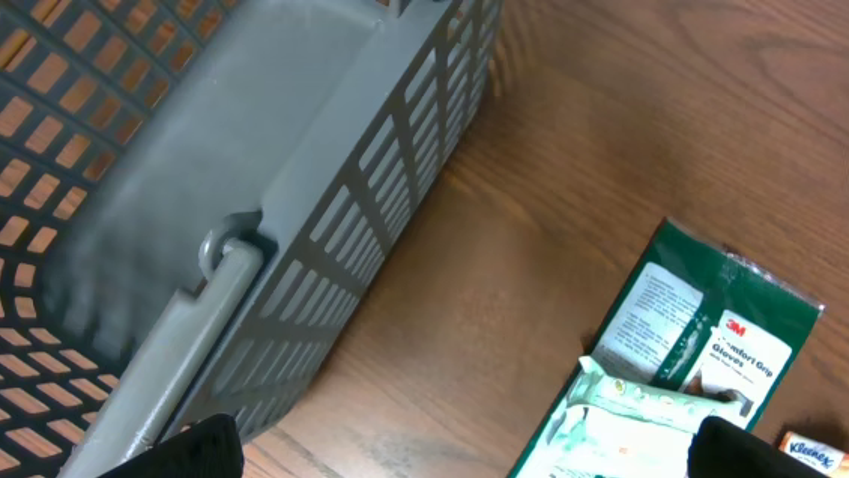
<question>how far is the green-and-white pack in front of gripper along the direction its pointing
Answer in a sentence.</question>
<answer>The gripper's remaining advance to be level with the green-and-white pack is 254 mm.</answer>
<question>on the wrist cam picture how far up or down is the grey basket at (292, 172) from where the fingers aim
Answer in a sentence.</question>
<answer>The vertical component of the grey basket's offset from the gripper axis, in the wrist image, is 36 mm up.</answer>
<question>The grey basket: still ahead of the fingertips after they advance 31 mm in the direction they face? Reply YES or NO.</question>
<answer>YES</answer>
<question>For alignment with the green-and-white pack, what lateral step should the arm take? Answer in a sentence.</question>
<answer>The sideways correction needed to align the end effector with the green-and-white pack is 194 mm right.</answer>
